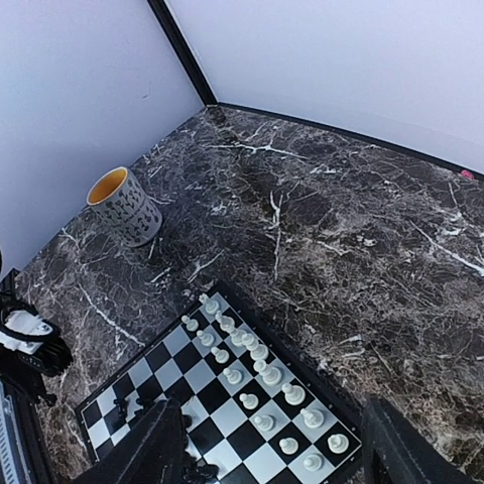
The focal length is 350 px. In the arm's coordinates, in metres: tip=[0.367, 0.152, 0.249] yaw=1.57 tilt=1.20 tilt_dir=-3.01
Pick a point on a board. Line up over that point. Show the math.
Board: at (175, 367)
Where the gripper would land: (354, 465)
Offset right in the picture ≈ -0.196 m
Offset up in the picture ≈ 0.119 m
Picture right, in the arm's axes = (cos(yaw), sin(yaw)) = (cos(1.57), sin(1.57)) = (0.001, 1.000)
Picture up, in the arm's axes = (-sin(yaw), cos(yaw)) = (-1.000, 0.001)
Move = offset right × picture right + offset up × picture up = -0.196 × (0.001, 1.000) + 0.119 × (-1.000, 0.001) = (-0.119, -0.196) m
Goal = tip + move = (0.367, 0.152) + (-0.119, -0.196) = (0.248, -0.044) m
Distance to move = √((-0.119)² + (-0.196)²) = 0.229 m
Lined up to begin with (within 0.02 m)? 0.229 ≥ 0.02, so no
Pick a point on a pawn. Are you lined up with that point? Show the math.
Pawn: at (207, 338)
Where the gripper would land: (354, 465)
Offset right in the picture ≈ -0.156 m
Offset up in the picture ≈ 0.153 m
Picture right, in the arm's axes = (cos(yaw), sin(yaw)) = (cos(1.57), sin(1.57)) = (0.001, 1.000)
Picture up, in the arm's axes = (-sin(yaw), cos(yaw)) = (-1.000, 0.001)
Move = offset right × picture right + offset up × picture up = -0.156 × (0.001, 1.000) + 0.153 × (-1.000, 0.001) = (-0.153, -0.156) m
Goal = tip + move = (0.367, 0.152) + (-0.153, -0.156) = (0.214, -0.004) m
Distance to move = √((-0.153)² + (-0.156)²) = 0.219 m
Lined up (within 0.02 m)? 0.219 ≥ 0.02, so no
